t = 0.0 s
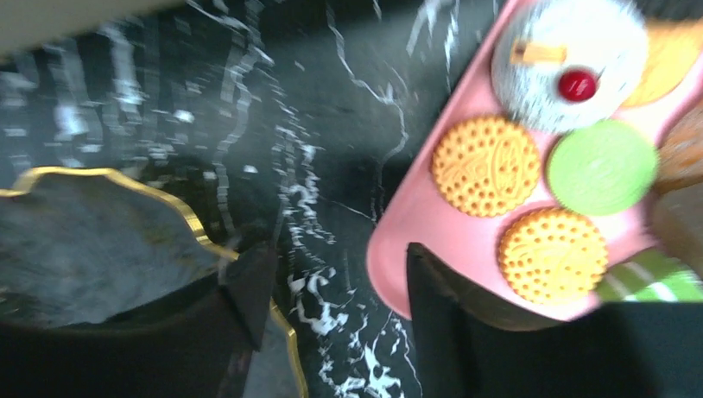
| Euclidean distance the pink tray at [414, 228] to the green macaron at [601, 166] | 90 millimeters |
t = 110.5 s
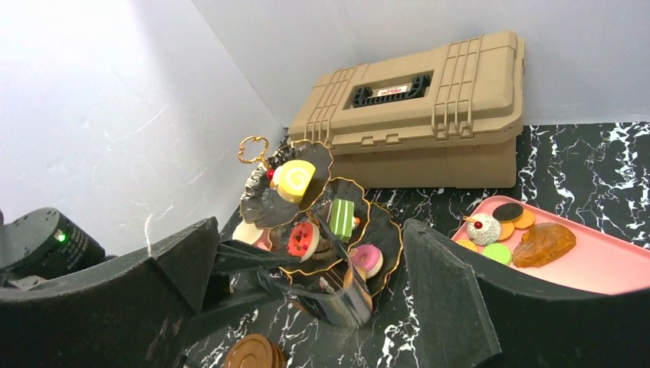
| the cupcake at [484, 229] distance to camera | 556 millimeters |
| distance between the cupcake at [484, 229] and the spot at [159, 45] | 847 millimeters |
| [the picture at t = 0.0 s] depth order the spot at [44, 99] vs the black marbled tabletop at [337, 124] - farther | The spot at [44, 99] |
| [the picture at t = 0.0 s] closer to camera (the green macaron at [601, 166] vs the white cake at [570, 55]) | The white cake |
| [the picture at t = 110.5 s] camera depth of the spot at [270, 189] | 519 millimeters |
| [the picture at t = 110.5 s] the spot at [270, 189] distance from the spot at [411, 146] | 255 millimeters |
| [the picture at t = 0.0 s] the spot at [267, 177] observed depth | 213 millimeters |
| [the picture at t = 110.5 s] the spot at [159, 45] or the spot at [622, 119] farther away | The spot at [159, 45] |
